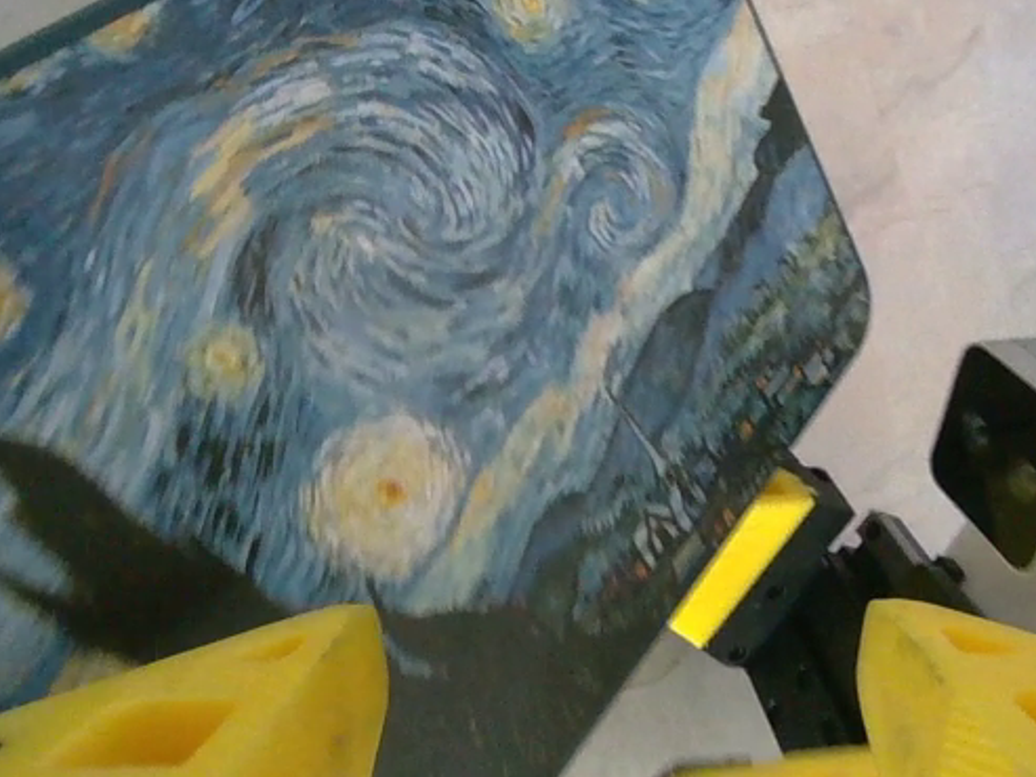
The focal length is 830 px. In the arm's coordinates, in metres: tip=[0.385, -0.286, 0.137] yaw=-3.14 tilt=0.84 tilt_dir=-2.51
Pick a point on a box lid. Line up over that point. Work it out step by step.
Box lid: pixel (377, 229)
Spot straight below the gripper: (444, 574)
Offset right in the image ~ -0.012 m
Offset up in the image ~ 0.050 m
Image right, in the arm's axes = (cos(yaw), sin(yaw)) = (cos(-3.14), sin(-3.14)) = (-1.000, -0.002)
Image up, in the arm's axes = (-sin(yaw), cos(yaw)) = (0.002, -1.000)
Move = offset right * image right + offset up * image up = -0.012 * (-1.000, -0.002) + 0.050 * (0.002, -1.000) = (0.012, -0.050) m
Goal = tip + move = (0.385, -0.286) + (0.012, -0.050) = (0.397, -0.336) m
Distance to move = sqrt(0.012**2 + (-0.050)**2) = 0.051 m
Lined up already (within 0.02 m)? 0.051 >= 0.02, so no
